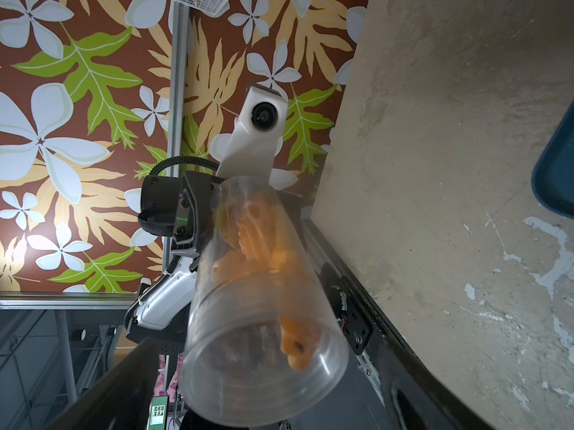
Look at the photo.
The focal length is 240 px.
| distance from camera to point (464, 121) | 0.342 m. |
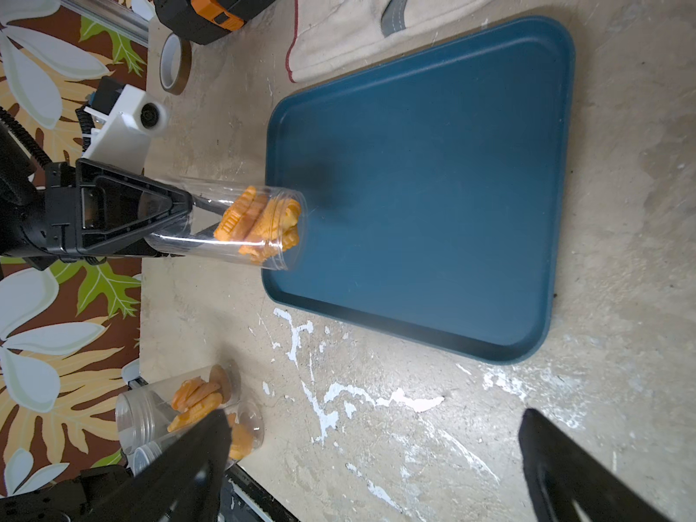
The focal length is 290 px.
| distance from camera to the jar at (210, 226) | 0.239 m. |
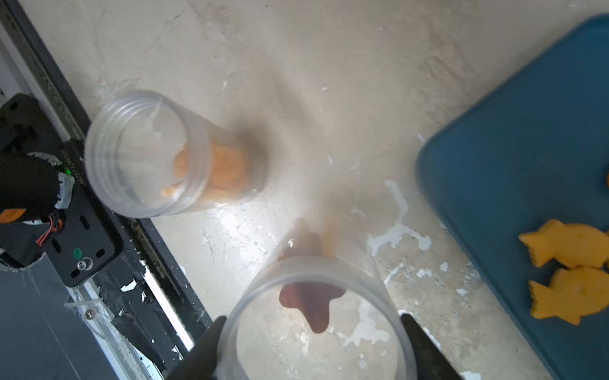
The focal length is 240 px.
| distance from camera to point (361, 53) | 0.239 m. |
